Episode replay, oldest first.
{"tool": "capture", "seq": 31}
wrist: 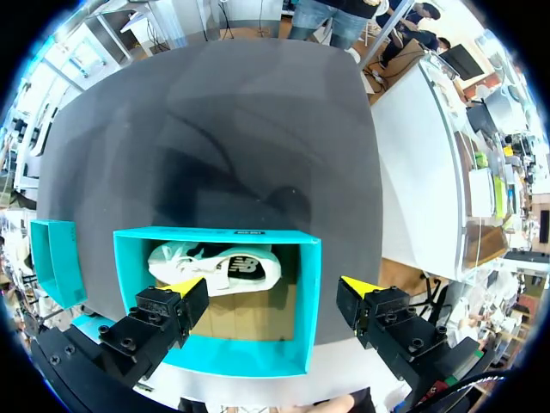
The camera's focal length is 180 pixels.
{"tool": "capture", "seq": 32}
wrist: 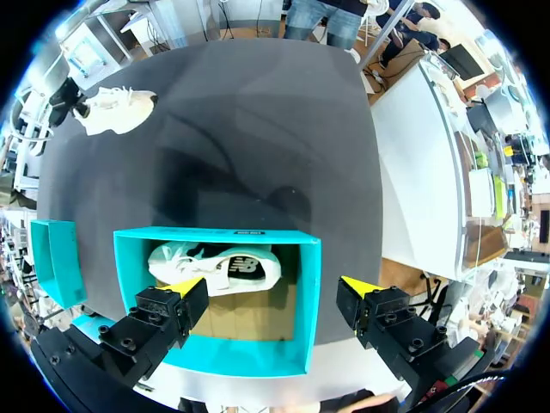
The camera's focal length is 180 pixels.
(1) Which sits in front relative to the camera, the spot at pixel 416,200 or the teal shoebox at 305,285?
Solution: It looks like the teal shoebox at 305,285 is nearer.
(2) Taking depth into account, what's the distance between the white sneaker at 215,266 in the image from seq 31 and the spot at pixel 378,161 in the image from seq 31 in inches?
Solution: 18.7 inches
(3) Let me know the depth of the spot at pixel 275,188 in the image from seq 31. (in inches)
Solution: The spot at pixel 275,188 in the image from seq 31 sits about 15.9 inches away.
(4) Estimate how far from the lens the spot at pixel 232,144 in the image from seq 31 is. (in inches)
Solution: Its depth is about 15.8 inches.
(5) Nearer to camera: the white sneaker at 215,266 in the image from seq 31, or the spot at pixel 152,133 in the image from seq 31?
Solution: Going with the white sneaker at 215,266 in the image from seq 31.
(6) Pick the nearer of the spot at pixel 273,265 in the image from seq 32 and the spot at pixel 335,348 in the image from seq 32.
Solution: The spot at pixel 273,265 in the image from seq 32 is in front.
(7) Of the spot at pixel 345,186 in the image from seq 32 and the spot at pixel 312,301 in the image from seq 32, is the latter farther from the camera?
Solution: Nope.
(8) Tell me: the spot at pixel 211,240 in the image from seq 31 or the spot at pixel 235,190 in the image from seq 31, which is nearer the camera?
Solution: The spot at pixel 211,240 in the image from seq 31 is closer to the camera.
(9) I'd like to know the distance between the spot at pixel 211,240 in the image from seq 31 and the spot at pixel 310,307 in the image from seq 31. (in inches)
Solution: Estimated: 7.9 inches.
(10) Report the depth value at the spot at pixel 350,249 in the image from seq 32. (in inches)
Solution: Around 16.4 inches.
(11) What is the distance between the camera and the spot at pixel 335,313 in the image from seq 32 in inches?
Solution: Close to 16.1 inches.
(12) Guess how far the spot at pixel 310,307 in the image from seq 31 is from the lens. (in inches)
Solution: Maybe 11.0 inches.
